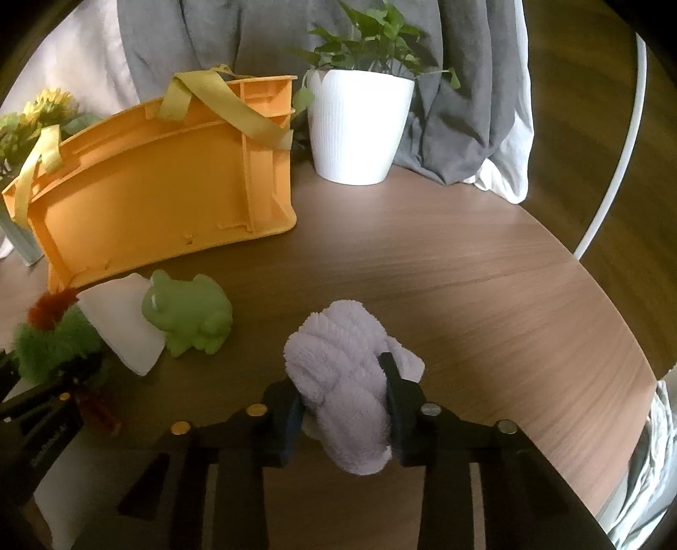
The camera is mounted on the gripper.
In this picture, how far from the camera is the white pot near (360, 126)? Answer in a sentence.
I'd say 25.6 cm.
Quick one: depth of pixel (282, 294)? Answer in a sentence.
I'd say 18.4 cm.
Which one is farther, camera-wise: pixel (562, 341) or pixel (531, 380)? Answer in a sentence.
It's pixel (562, 341).
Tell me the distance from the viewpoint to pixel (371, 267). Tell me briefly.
Close to 21.4 cm.
